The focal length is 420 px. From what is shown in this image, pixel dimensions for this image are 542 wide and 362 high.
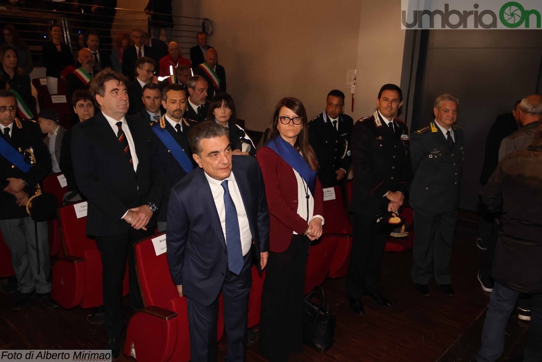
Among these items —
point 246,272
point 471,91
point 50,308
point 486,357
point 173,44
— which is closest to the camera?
point 246,272

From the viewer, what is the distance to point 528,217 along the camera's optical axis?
237cm

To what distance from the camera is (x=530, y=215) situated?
2361 millimetres

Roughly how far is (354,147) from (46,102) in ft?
17.8

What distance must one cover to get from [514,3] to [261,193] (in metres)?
4.55

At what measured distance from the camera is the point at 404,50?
212 inches

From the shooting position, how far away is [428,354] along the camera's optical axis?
2.88 m

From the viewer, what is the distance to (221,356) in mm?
2818

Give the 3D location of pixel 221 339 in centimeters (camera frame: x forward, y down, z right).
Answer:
(302, 113, -35)

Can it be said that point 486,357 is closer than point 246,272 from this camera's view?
No

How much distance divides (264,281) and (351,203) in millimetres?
1025

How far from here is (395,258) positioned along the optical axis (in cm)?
441

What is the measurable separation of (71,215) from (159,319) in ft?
4.28

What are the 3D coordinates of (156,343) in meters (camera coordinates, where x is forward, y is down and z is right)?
(2.31, 0.89, -0.63)

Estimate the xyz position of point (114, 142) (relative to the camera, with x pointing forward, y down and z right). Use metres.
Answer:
(2.60, -0.24, -0.96)

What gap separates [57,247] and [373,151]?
2.91 metres

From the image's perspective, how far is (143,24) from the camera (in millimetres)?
10281

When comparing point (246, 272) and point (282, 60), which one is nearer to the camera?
point (246, 272)

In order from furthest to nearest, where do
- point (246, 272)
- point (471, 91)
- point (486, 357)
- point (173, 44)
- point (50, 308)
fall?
1. point (173, 44)
2. point (471, 91)
3. point (50, 308)
4. point (486, 357)
5. point (246, 272)

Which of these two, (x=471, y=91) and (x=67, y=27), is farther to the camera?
(x=67, y=27)

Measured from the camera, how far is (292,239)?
2.58m

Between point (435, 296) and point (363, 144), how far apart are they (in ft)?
5.14

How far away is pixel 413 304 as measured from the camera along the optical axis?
353 cm
